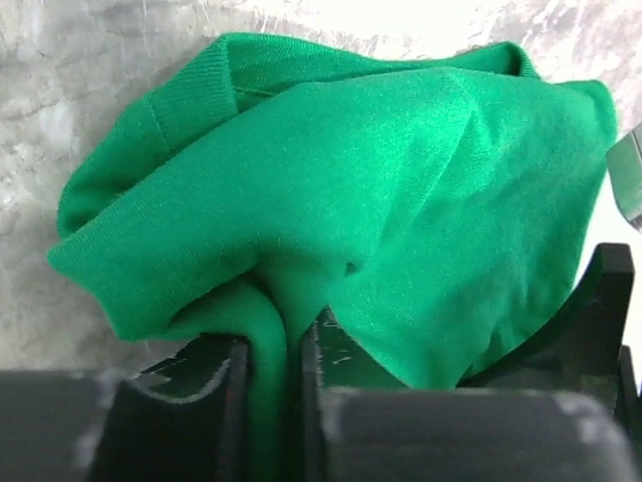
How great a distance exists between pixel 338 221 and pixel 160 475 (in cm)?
7.9

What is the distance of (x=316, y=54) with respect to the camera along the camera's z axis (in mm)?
131

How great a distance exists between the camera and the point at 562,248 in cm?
22.0

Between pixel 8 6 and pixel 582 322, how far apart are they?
0.629 feet

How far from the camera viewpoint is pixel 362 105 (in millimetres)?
122

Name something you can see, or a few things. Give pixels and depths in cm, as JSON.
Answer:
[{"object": "green t-shirt", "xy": [366, 188], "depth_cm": 12.2}]

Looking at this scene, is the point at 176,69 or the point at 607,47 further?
the point at 607,47

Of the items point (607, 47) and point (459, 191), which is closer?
point (459, 191)

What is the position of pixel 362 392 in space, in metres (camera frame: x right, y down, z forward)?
(0.003, 0.011, 0.033)

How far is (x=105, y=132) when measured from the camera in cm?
10.8

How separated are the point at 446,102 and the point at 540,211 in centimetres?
9.2

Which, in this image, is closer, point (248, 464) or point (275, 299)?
point (248, 464)

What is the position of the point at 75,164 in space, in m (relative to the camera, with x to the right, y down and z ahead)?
(-0.057, -0.018, 0.106)

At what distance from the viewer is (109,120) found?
0.11 metres

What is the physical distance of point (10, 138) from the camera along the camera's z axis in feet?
0.32

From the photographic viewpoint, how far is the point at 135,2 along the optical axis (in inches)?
4.10

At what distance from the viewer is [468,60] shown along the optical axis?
18.1 cm

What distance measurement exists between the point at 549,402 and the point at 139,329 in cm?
9.5
